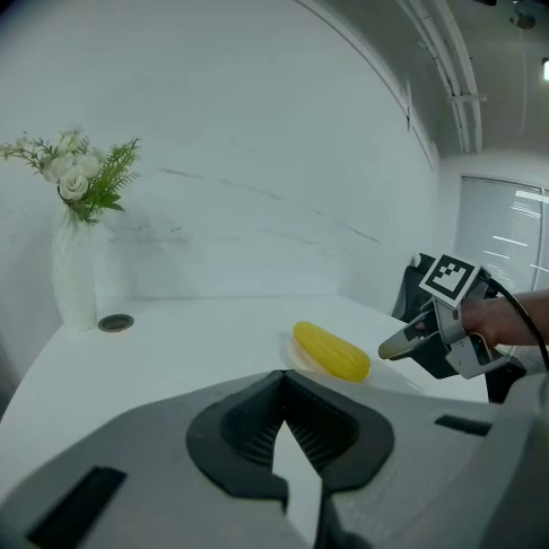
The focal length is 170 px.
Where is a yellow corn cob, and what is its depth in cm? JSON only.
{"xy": [339, 356], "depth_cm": 24.3}
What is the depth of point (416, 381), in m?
0.248
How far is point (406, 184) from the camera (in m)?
0.943
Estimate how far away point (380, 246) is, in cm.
92.4
